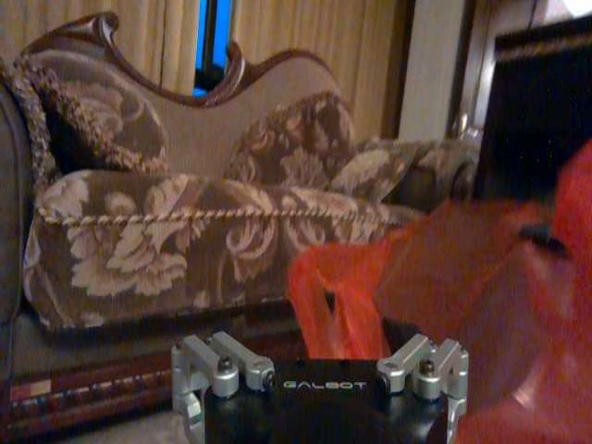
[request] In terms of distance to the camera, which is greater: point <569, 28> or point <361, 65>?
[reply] point <361, 65>
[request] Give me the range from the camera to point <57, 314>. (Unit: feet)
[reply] around 1.7 feet
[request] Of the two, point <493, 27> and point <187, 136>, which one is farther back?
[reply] point <493, 27>
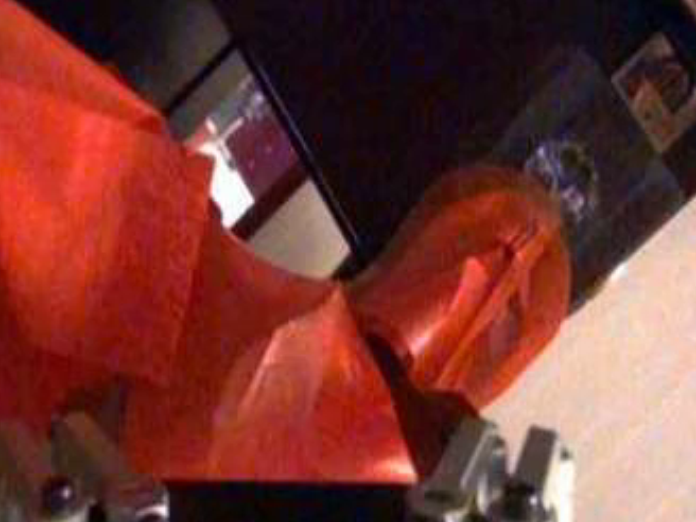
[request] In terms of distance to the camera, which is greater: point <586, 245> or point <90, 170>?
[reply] point <586, 245>
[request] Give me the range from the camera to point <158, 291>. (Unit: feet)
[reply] around 0.7 feet
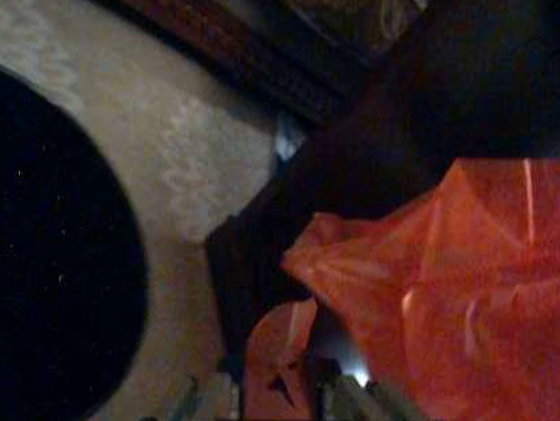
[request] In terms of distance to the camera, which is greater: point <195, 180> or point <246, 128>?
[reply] point <246, 128>
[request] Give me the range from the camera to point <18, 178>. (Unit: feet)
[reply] around 1.2 feet
